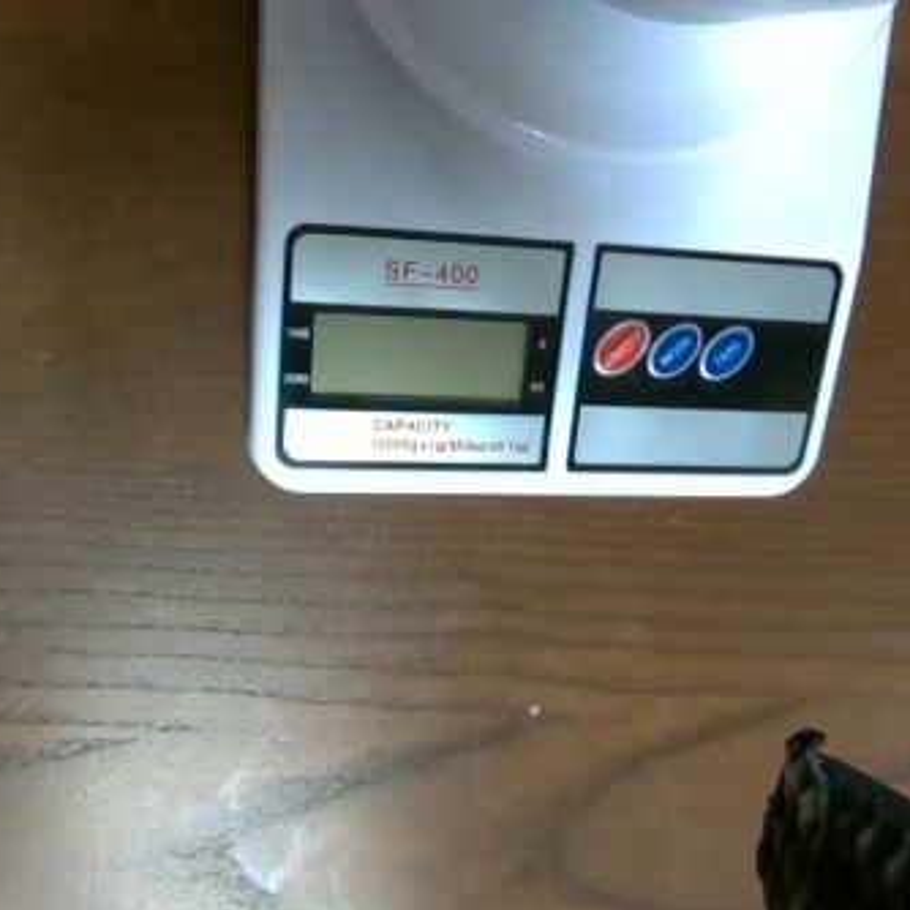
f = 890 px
side-to-side offset of the scale @ (562, 173) from fingertips
1: right 48 millimetres
2: left 48 millimetres
1: right 48 millimetres
Determine, in the wrist camera frame, whether the TCP must shift up or down to point straight at the scale @ (562, 173).
1: down
2: up
2: up
What lateral correction lines the TCP up with the red button @ (625, 344)?
1: left 67 millimetres
2: right 67 millimetres
2: right 67 millimetres
From the fingertips, how far forward (along the gripper axis) is the scale @ (562, 173)?
1: 145 millimetres
2: 78 millimetres
3: 269 millimetres
4: 499 millimetres
1: 145 millimetres
60 millimetres forward along the gripper axis — would that still leave it short of the red button @ (625, 344)?
1: Yes
2: No
1: Yes
